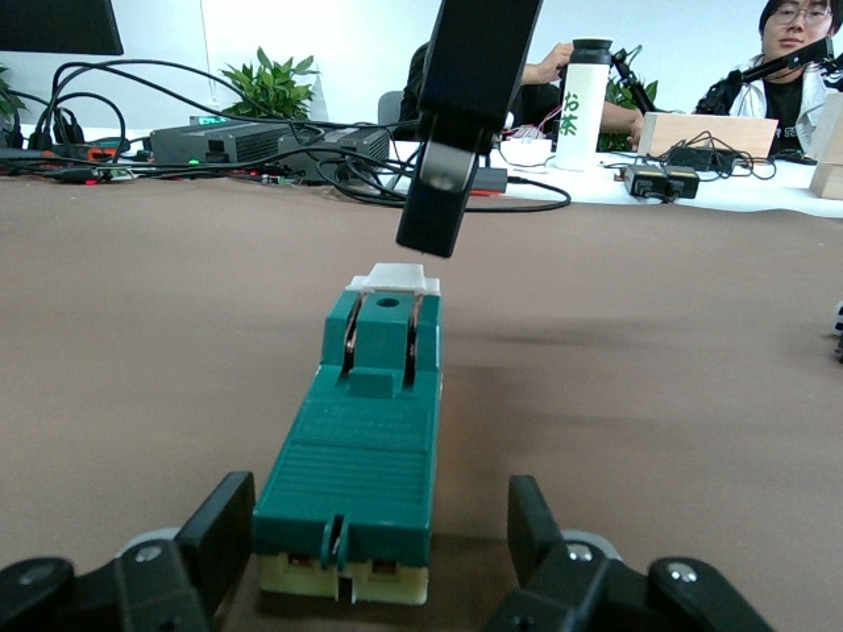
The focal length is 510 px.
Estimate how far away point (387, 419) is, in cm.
15.8
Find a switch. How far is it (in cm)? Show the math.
Location: (362, 454)
Opposite edges: (292, 426), (438, 436)
Size in the image = sqrt((438 - 292)**2 + (436 - 426)**2) = 146 px
Real size ~ 4.4 cm
Distance from the camera = focal length * real size / size in the image = 510 * 4.4 / 146 = 15.4 cm
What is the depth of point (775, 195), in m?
0.776
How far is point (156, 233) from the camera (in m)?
0.435
